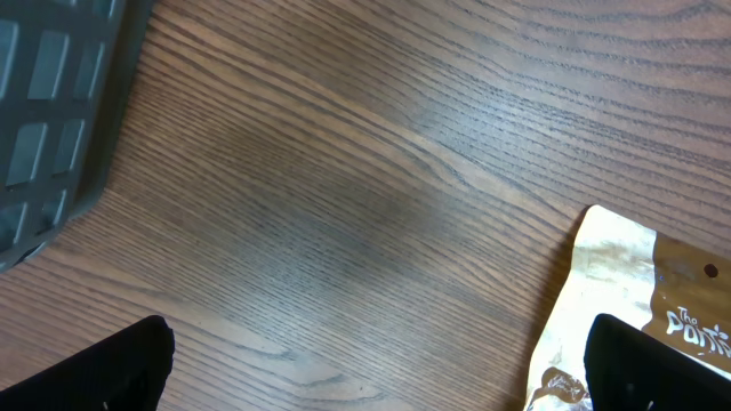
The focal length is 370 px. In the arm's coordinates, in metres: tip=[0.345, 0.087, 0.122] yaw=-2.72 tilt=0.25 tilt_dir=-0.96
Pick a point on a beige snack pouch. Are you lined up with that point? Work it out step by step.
Beige snack pouch: pixel (645, 279)
Spot straight below the gripper: (376, 217)
Offset right in the picture ≈ 0.164 m
Offset up in the picture ≈ -0.035 m
Picture right, in the arm's axes = (cos(yaw), sin(yaw)) = (cos(-2.72), sin(-2.72)) = (-0.912, -0.409)
Picture up, in the arm's axes = (-sin(yaw), cos(yaw)) = (0.409, -0.912)
Move = offset right · picture right + offset up · picture up = 0.164 · (-0.912, -0.409) + (-0.035) · (0.409, -0.912) = (-0.164, -0.035) m
Target = tip + move = (0.345, 0.087) + (-0.164, -0.035) = (0.181, 0.052) m
Length of the move = √((-0.164)² + (-0.035)²) = 0.168 m
Lined up (within 0.02 m)? 0.168 ≥ 0.02, so no
